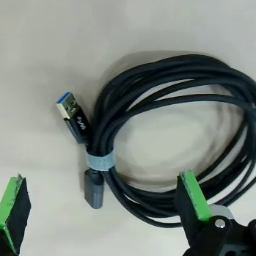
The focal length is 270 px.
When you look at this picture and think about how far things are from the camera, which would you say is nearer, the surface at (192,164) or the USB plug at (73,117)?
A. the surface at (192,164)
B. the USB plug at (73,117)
B. the USB plug at (73,117)
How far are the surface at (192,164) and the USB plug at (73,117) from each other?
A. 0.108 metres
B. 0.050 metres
A. 0.108 metres
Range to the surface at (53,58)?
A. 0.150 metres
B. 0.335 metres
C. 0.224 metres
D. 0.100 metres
A. 0.150 metres
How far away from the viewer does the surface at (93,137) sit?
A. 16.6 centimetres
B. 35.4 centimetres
A. 16.6 centimetres
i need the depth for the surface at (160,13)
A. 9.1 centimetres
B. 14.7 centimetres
B. 14.7 centimetres
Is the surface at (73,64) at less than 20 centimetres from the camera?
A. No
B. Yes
B. Yes
